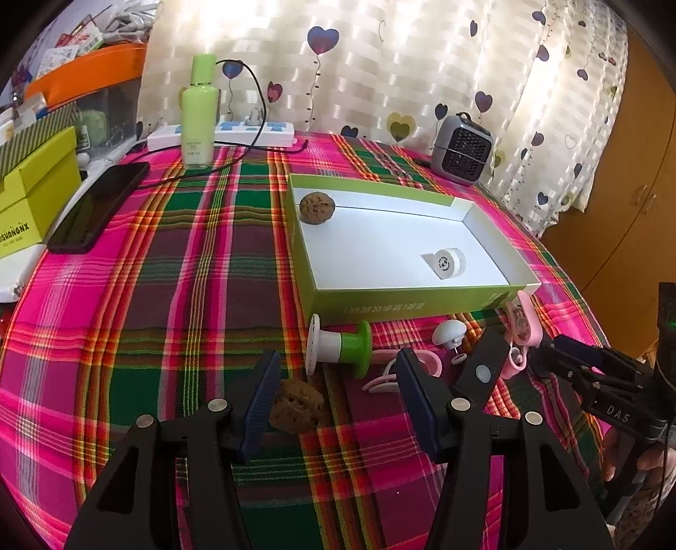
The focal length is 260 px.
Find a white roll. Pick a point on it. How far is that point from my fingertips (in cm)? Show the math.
Where the fingertips would meet: at (337, 355), depth ≈ 13.1 cm
White roll: at (449, 263), depth ≈ 21.7 cm
Forward = object depth - fingertip depth = 21.7 - 13.1 = 8.6 cm
Right of the fingertips ≈ 10.0 cm
Down from the fingertips ≈ -5.6 cm
Straight-line distance = √(forward² + right² + down²) = √(8.6² + 10.0² + (-5.6)²) = 14.3 cm
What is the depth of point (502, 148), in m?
0.587
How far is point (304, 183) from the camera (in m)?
0.238
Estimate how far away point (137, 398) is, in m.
0.103
